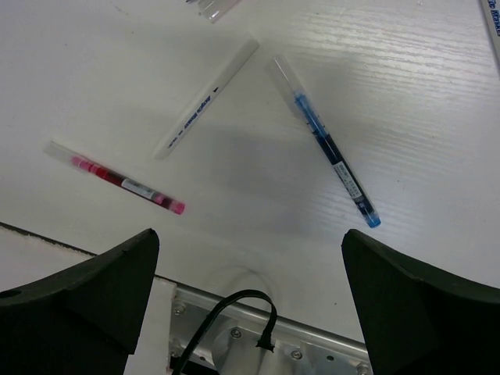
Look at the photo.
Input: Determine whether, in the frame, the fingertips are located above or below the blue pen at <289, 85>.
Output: below
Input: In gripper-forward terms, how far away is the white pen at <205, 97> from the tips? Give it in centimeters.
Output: roughly 12.6 cm
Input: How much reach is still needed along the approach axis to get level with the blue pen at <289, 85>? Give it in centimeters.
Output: roughly 11.6 cm
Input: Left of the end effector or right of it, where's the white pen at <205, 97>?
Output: left
